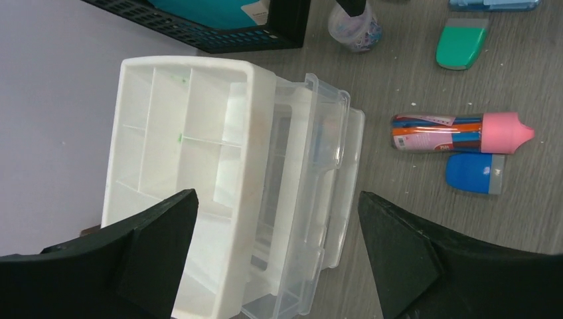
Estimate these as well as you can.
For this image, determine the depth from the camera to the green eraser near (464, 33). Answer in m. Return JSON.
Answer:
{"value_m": 0.32}
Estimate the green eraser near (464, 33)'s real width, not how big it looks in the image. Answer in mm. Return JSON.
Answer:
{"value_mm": 45}
